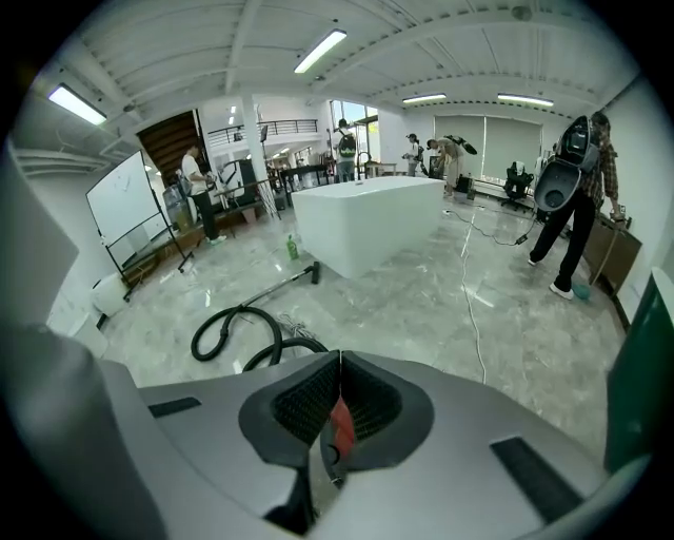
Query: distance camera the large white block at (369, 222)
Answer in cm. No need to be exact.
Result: 100 centimeters
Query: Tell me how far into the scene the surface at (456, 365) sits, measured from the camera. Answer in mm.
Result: 584 millimeters
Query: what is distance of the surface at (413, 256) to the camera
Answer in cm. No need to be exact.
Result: 133 centimeters
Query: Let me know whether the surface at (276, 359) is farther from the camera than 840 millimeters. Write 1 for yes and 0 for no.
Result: 0
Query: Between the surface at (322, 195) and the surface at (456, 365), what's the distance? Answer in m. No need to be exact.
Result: 1.18 meters
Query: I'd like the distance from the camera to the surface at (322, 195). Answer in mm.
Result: 951 millimeters
